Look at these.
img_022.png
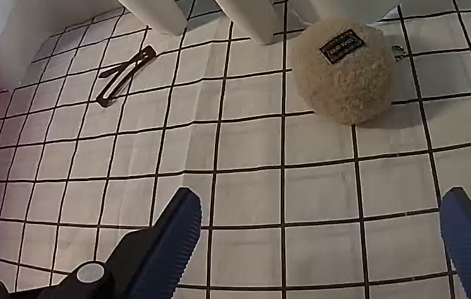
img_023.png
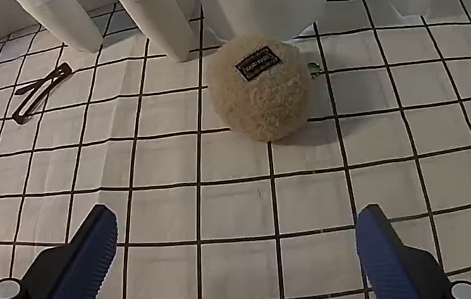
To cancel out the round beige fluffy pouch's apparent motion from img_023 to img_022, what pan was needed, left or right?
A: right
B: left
A
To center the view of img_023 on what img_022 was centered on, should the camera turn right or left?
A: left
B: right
A
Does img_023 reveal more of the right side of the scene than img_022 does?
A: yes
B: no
A
